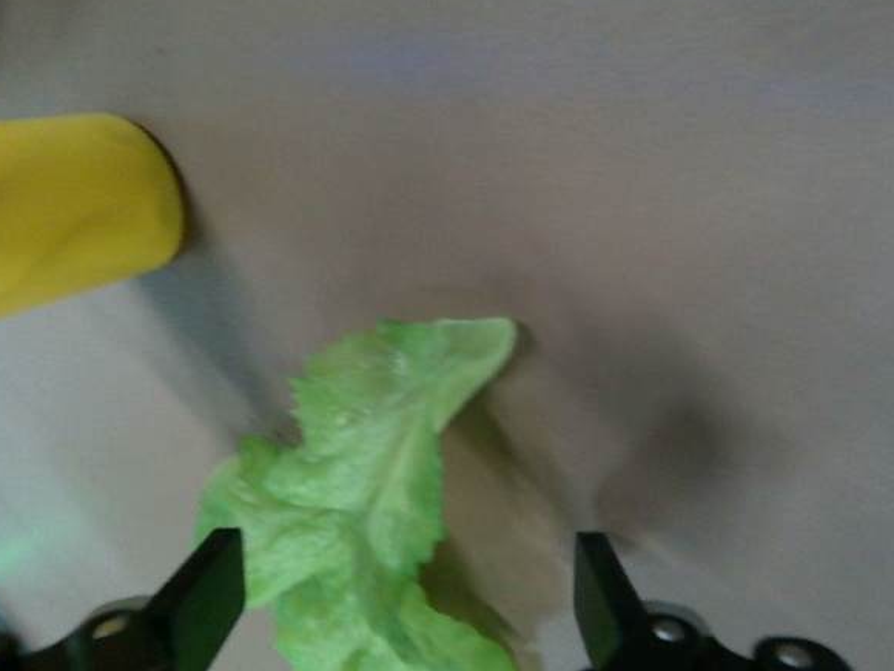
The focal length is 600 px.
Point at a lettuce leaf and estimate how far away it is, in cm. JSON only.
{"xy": [338, 512], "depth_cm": 17.0}
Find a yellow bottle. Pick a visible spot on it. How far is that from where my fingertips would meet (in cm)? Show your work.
Where the fingertips would meet: pixel (414, 548), depth ≈ 16.4 cm
Yellow bottle: pixel (68, 201), depth ≈ 14.7 cm
Ahead = object depth - fingertip depth = 14.7 - 16.4 = -1.7 cm
Right of the fingertips ≈ -8.5 cm
Down from the fingertips ≈ -9.2 cm
Total distance = √(ahead² + right² + down²) = √((-1.7)² + (-8.5)² + (-9.2)²) = 12.6 cm
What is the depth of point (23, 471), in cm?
31.8
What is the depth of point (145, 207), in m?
0.164
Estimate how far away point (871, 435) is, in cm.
11.1
